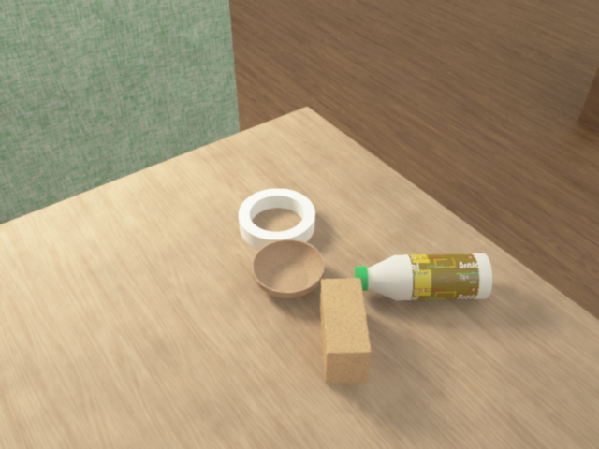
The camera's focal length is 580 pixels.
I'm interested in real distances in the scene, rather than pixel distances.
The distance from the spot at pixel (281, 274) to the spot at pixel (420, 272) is 0.178 m.
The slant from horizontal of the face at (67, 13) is 90°.
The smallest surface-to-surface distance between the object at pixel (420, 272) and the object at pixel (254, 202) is 0.095 m.
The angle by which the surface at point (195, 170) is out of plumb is 90°.
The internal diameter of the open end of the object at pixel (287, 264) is 0.087 m.
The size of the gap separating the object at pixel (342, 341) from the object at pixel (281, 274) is 0.018 m.
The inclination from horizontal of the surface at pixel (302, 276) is 1°.
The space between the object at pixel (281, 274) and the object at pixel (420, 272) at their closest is 0.038 m.
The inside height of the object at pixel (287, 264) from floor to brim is 0.025 m.
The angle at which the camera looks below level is 43°.
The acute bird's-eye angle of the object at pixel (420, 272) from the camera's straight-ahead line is 89°.
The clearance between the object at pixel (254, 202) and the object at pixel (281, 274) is 0.004 m.
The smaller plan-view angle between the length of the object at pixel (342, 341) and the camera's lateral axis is 88°.
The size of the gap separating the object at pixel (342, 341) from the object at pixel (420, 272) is 0.010 m.
